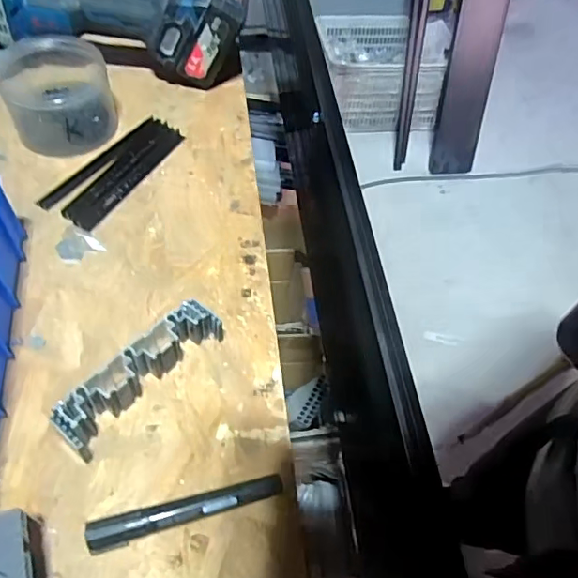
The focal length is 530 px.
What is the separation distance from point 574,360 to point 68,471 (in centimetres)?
35.2

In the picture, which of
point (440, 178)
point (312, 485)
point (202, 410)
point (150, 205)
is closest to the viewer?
point (202, 410)

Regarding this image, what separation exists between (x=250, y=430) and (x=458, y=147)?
74.75 inches

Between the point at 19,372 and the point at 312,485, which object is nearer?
the point at 19,372

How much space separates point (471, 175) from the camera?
2147 mm

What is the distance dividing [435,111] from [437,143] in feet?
0.924

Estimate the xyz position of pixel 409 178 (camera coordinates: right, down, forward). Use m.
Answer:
(0.474, -0.431, 2.118)

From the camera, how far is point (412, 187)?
2.095 metres

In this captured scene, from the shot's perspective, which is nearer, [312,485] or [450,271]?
[312,485]

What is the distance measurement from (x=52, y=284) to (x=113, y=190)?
0.438 ft

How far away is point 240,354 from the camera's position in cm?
46.8

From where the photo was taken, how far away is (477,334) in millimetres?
1646

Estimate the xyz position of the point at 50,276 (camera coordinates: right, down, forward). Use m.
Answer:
(-0.227, -0.012, 0.507)

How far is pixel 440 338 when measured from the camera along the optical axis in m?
1.635

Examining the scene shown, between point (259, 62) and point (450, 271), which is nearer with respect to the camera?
point (450, 271)

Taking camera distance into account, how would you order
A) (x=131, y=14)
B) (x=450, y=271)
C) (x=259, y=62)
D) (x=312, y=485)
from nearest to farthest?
1. (x=131, y=14)
2. (x=312, y=485)
3. (x=450, y=271)
4. (x=259, y=62)

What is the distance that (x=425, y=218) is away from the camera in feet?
6.572

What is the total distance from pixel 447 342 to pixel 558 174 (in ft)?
3.303

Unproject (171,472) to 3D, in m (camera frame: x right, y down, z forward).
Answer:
(-0.090, 0.140, 0.400)

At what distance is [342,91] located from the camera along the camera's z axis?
2.127m

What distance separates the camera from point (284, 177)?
4.214ft

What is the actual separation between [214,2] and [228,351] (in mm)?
412

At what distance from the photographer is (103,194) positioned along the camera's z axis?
0.574 metres
